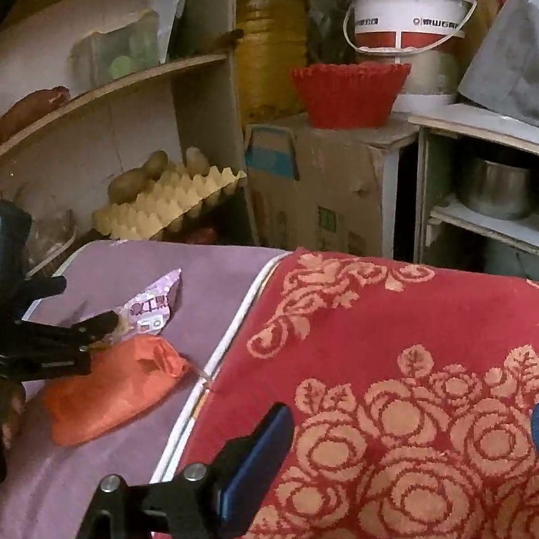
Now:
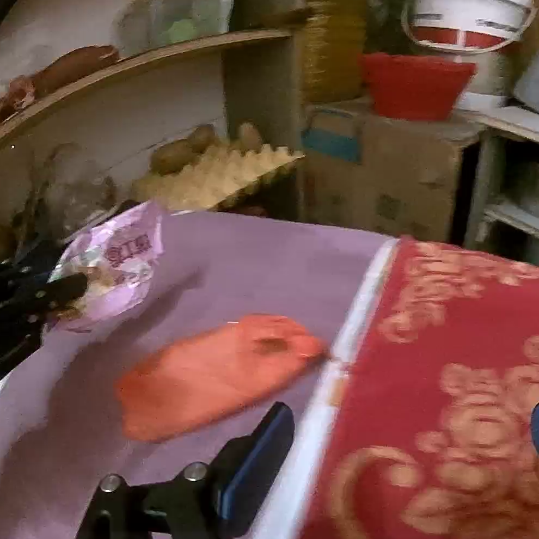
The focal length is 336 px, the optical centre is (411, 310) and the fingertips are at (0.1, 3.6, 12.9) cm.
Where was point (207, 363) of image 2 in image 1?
[106, 380]
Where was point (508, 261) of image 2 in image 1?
[400, 264]
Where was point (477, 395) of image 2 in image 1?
[329, 413]
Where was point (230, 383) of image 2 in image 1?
[124, 397]
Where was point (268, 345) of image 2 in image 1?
[147, 365]
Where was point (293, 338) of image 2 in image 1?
[166, 358]
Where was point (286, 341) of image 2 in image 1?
[158, 361]
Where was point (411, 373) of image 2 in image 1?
[265, 389]
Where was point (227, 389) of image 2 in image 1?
[121, 402]
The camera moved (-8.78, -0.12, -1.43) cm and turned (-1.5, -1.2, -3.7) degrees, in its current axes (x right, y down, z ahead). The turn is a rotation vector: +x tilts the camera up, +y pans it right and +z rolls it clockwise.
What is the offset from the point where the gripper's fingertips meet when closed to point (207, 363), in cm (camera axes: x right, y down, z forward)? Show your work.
Match in image 1: (106, 380)
Lens distortion: too large to triangulate
Depth ≈ 17.9 cm
Right of the camera ≈ -12.7 cm
Down from the camera ≈ 3.3 cm
Offset = (right, down, depth) - fingertips = (-12.7, 3.3, 17.9) - (0.1, 3.6, 12.9) = (-12.8, -0.3, 5.0) cm
Would closing now pinch that exact spot? no
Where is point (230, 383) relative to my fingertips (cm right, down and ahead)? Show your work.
Match in image 1: (124, 397)
Lens distortion: too large to triangulate
Depth ≈ 17.8 cm
Right of the camera ≈ -10.9 cm
Down from the camera ≈ 4.4 cm
Offset = (right, down, depth) - fingertips = (-10.9, 4.4, 17.8) - (0.1, 3.6, 12.9) = (-11.0, 0.8, 4.9) cm
Would closing now pinch that exact spot? no
